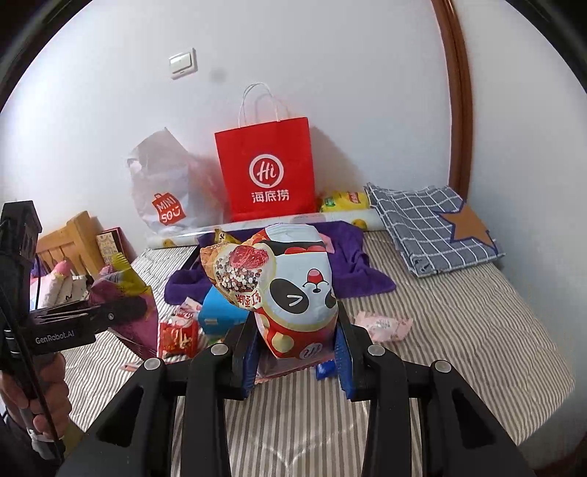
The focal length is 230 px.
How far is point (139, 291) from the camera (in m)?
0.158
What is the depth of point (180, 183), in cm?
49.4
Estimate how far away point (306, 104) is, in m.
0.515
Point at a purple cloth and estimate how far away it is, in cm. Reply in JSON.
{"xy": [353, 277], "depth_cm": 32.9}
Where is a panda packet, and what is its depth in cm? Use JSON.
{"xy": [278, 274], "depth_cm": 8.7}
